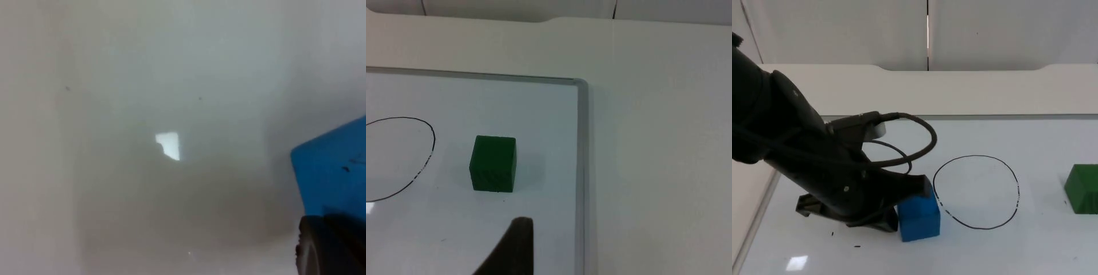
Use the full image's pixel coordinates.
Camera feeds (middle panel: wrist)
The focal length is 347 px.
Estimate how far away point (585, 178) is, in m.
0.451
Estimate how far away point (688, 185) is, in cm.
45.0
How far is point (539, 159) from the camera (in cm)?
46.8
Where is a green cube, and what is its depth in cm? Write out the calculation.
Position in the image: (493, 162)
Opposite edges: (491, 191), (494, 136)
Span in the image = sqrt((494 - 491)^2 + (191 - 136)^2) = 55 px
Real span ≈ 6.8 cm
Distance = focal length * real span / span in the image = 347 * 6.8 / 55 = 42.9 cm
